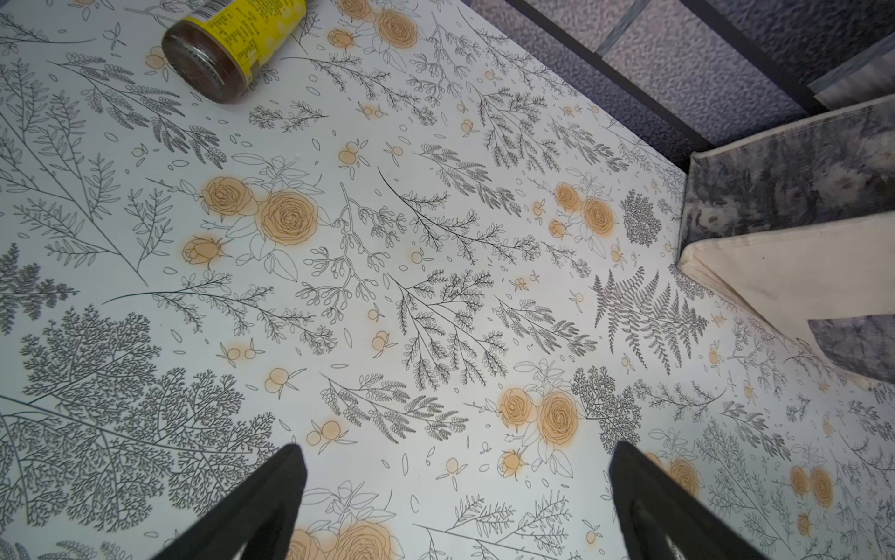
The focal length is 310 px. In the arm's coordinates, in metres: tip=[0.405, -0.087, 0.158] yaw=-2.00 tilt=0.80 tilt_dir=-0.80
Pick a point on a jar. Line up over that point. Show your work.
Jar: pixel (233, 42)
Going straight down, the gripper lands at: (382, 407)
Offset right in the image: about -0.113 m
Offset up in the image: about 0.214 m
Image right, in the arm's axes = (cos(yaw), sin(yaw)) = (cos(-2.00), sin(-2.00)) = (-0.416, -0.909)
Image up, in the arm's axes = (-sin(yaw), cos(yaw)) = (0.909, -0.416)
Move = offset right * image right + offset up * image up = -0.113 * (-0.416, -0.909) + 0.214 * (0.909, -0.416) = (0.242, 0.014) m
Target = tip + move = (0.405, -0.087) + (0.242, 0.014) = (0.647, -0.073) m
Distance to move = sqrt(0.242^2 + 0.014^2) = 0.242 m
Lined up before moving (within 0.02 m)? 0.242 >= 0.02, so no
